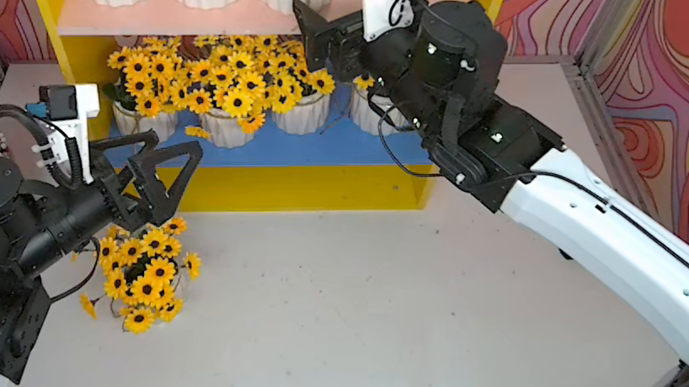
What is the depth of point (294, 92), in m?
0.842
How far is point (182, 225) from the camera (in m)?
0.856
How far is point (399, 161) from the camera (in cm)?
54.8
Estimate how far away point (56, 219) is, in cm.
54.3
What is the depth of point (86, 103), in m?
0.568
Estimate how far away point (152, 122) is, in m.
0.877
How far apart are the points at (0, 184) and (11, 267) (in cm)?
6.8
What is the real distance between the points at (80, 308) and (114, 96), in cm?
28.7
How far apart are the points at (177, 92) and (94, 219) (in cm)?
28.3
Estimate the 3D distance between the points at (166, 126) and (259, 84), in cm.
17.7
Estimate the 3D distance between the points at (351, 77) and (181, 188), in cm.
20.3
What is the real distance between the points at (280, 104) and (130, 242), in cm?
27.4
